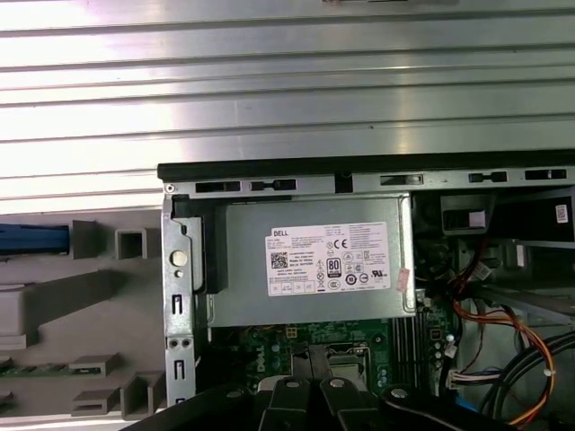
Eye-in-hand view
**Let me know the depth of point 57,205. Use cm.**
37.7cm

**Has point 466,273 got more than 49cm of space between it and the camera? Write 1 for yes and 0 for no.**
0

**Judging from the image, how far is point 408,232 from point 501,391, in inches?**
7.6in

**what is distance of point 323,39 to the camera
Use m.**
0.390m

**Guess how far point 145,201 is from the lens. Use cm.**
37.9cm

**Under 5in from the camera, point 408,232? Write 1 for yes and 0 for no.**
0

